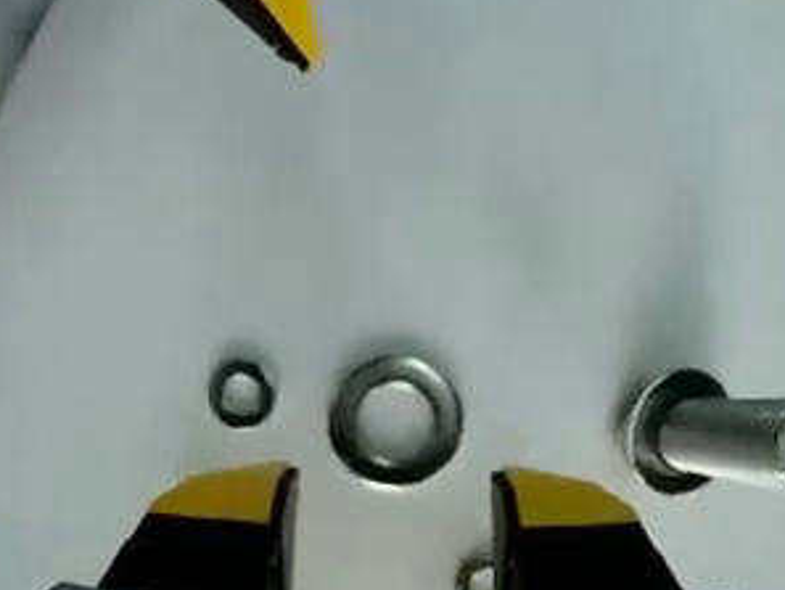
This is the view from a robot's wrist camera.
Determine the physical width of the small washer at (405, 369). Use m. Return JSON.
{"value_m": 0.035}
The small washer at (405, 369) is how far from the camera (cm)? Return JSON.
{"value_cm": 14.8}
